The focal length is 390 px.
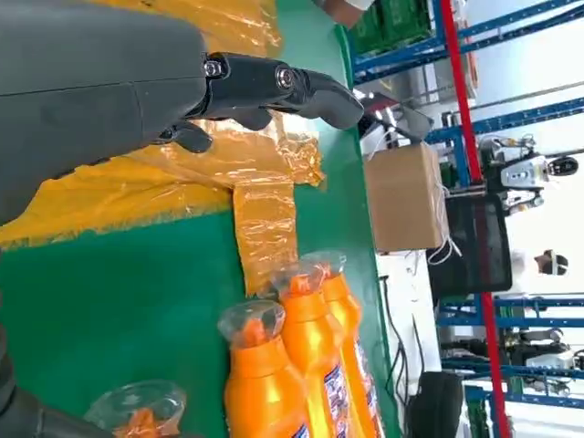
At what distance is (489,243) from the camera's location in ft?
6.413

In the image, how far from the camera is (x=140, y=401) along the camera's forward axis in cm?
26.6

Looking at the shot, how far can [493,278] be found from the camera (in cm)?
194.2

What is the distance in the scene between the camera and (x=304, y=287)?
43.0cm

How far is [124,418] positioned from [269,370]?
5.09 inches

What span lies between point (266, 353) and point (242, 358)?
0.87 inches

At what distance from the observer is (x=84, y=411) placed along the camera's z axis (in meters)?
0.249

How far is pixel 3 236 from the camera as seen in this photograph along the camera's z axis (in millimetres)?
219

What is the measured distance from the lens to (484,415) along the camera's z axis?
2462mm

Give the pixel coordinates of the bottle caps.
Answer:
(254,325)

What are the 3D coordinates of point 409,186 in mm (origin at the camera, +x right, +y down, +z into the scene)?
(238, -66, 816)

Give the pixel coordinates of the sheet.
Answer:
(146,183)

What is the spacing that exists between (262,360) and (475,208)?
6.204 ft

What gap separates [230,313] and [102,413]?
14.9cm

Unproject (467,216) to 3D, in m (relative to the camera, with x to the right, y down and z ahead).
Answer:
(0.865, -0.011, 1.992)

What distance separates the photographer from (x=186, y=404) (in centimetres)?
32.9
